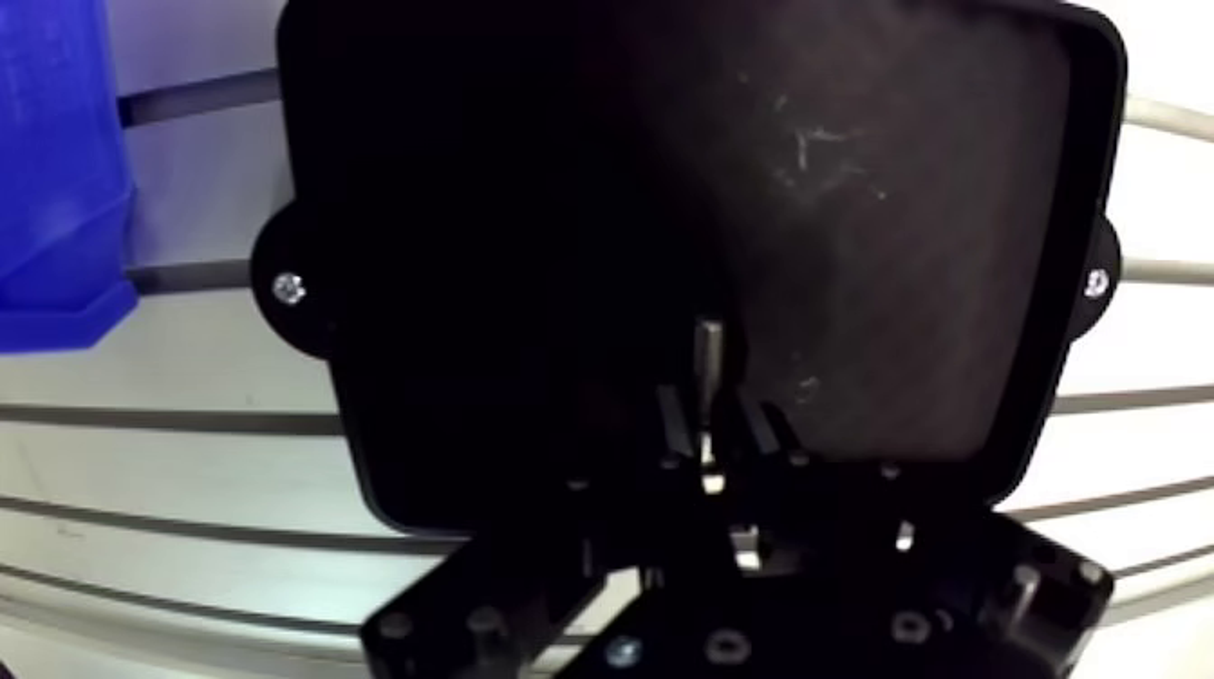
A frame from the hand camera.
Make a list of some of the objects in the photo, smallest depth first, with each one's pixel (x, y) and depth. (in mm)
1. blue plastic bin: [67, 188]; 131 mm
2. black plastic tray: [508, 226]; 158 mm

